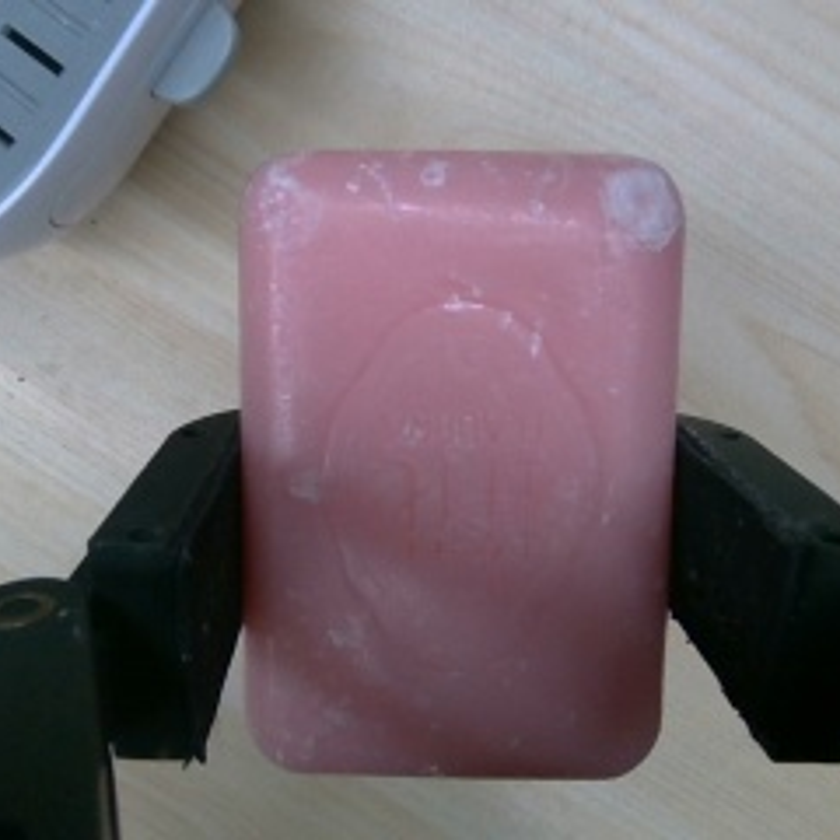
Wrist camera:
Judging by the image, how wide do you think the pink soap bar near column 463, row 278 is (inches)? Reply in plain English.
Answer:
The breadth of the pink soap bar near column 463, row 278 is about 2 inches.
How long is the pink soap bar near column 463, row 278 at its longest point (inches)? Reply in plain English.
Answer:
Tip to tip, the pink soap bar near column 463, row 278 measures about 3 inches.
